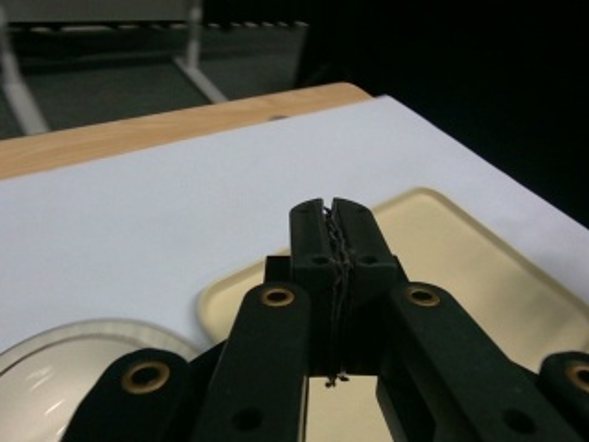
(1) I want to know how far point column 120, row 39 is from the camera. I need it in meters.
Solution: 2.038
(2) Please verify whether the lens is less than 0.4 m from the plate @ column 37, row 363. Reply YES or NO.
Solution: YES
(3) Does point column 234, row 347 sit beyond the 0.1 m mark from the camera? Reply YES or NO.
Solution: NO
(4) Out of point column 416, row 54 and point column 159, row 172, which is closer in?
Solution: point column 159, row 172
